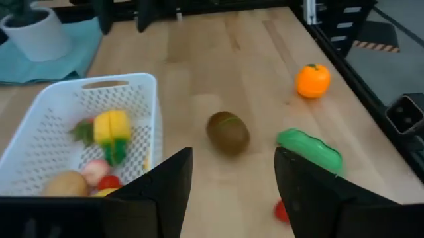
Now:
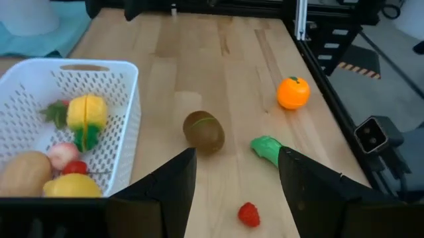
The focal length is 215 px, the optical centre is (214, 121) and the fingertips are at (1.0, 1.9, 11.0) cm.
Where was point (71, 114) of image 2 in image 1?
[97, 130]
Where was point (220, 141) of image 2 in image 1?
[246, 140]
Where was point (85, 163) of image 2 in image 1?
[117, 177]
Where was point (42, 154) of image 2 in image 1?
[76, 172]
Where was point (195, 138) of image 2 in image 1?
[221, 140]
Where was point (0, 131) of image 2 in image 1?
[38, 155]
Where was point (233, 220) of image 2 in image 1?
[269, 217]
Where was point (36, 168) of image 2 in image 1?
[72, 187]
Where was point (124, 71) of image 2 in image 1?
[142, 82]
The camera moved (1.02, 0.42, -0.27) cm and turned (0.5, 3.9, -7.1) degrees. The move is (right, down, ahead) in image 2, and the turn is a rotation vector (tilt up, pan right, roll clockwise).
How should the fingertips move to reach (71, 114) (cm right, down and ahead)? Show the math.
Match in image 1: (97, 130)
Lens distortion: small
Without the rotation = (97, 130) rotated by (-0.5, -3.9, 7.1) degrees = (77, 116)
Shift in x = 77 − 71 = 6 px, too small to triangulate
Depth ≈ 27.4 cm
Right of the camera = (x − centre x) × depth ÷ focal length = (71 − 214) × 27.4 ÷ 215 = -18.2 cm
Down from the camera = (y − centre y) × depth ÷ focal length = (114 − 121) × 27.4 ÷ 215 = -0.9 cm
Offset = (right, down, depth) − fingertips = (-18.2, -0.9, 27.4) − (1.0, 1.9, 11.0) = (-19.2, -2.8, 16.4) cm
If I closed now, would that point be between the fingertips? no
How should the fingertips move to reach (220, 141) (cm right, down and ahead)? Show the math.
Match in image 1: (246, 140)
Lens distortion: small
Without the rotation = (246, 140) rotated by (-0.5, -3.9, 7.1) degrees = (229, 145)
Shift in x = 229 − 220 = 9 px, too small to triangulate
Depth ≈ 28.0 cm
Right of the camera = (x − centre x) × depth ÷ focal length = (220 − 214) × 28.0 ÷ 215 = 0.8 cm
Down from the camera = (y − centre y) × depth ÷ focal length = (141 − 121) × 28.0 ÷ 215 = 2.6 cm
Offset = (right, down, depth) − fingertips = (0.8, 2.6, 28.0) − (1.0, 1.9, 11.0) = (-0.2, 0.7, 17.0) cm
If I closed now, would that point be between the fingertips? no
